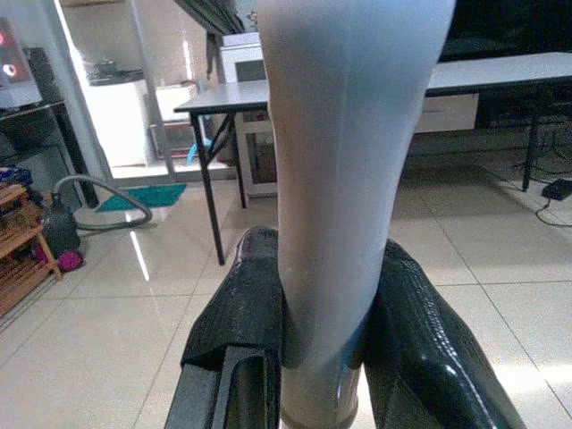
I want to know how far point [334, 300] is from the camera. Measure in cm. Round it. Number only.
6
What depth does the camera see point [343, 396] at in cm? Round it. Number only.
8
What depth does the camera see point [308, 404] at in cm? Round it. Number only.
8
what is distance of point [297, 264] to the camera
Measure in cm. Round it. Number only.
6
